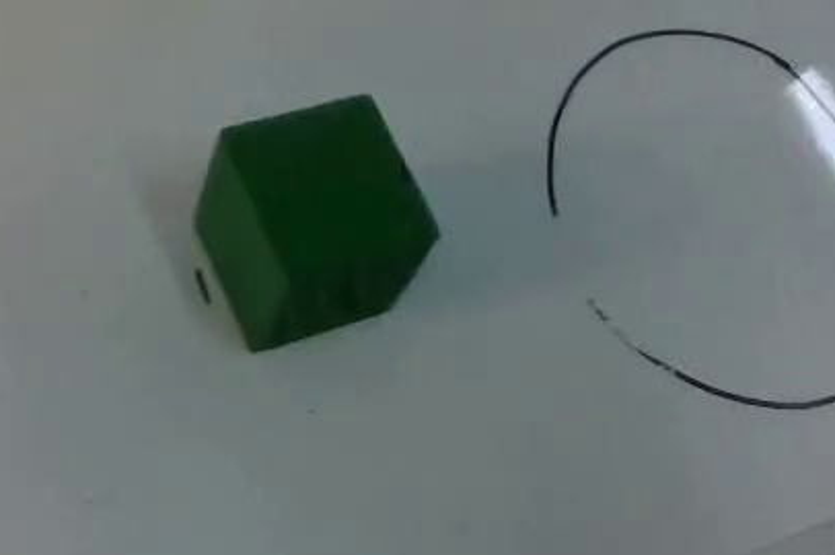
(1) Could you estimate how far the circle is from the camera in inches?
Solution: 17.9
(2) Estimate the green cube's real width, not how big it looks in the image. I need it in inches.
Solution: 2.7
